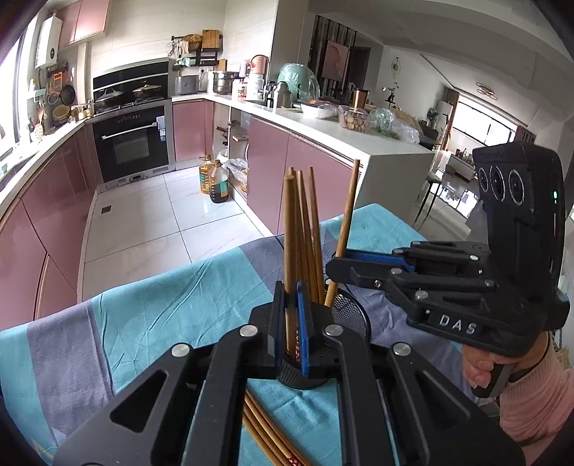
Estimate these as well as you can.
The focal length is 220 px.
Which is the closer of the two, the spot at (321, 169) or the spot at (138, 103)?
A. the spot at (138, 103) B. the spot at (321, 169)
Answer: B
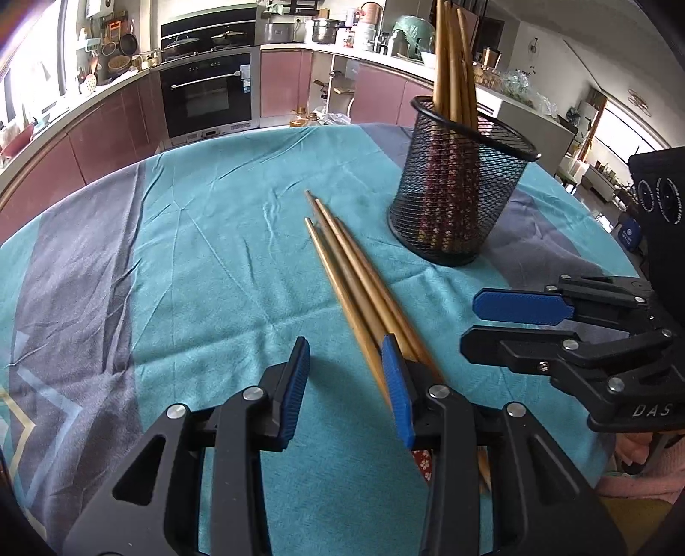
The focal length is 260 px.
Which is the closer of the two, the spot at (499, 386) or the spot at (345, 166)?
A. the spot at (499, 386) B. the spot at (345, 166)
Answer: A
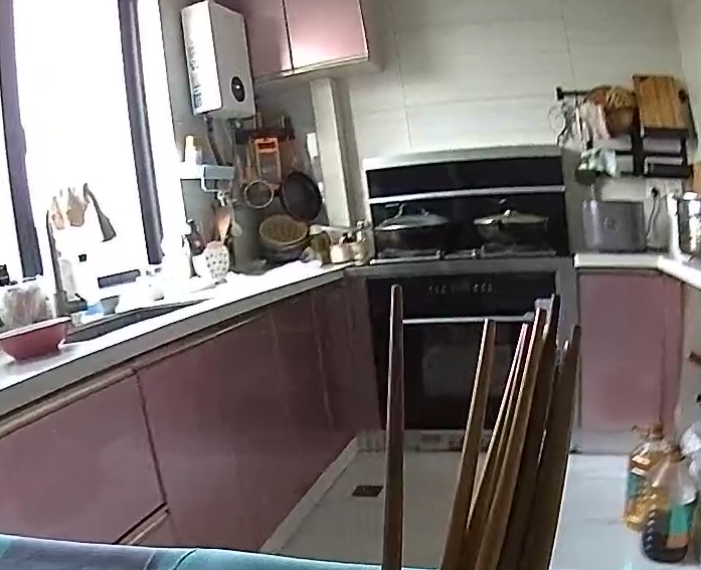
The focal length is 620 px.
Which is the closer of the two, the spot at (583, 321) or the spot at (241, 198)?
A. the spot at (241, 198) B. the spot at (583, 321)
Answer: B
